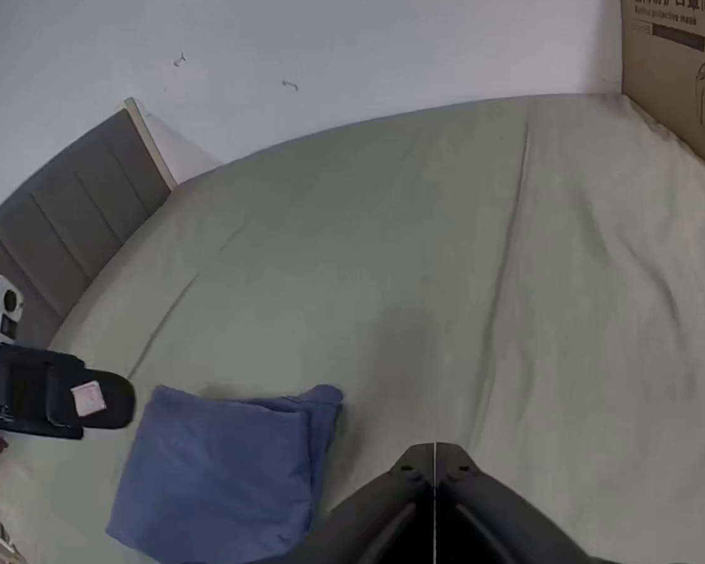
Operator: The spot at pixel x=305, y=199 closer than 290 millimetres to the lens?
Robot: No
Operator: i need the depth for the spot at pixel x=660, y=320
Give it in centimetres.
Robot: 23.7 centimetres
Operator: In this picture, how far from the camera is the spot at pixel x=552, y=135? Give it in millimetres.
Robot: 568 millimetres
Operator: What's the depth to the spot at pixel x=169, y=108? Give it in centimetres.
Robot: 105.9 centimetres
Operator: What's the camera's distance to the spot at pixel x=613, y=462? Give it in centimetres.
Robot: 17.9 centimetres
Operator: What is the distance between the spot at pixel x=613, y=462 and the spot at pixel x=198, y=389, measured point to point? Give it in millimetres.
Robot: 418 millimetres
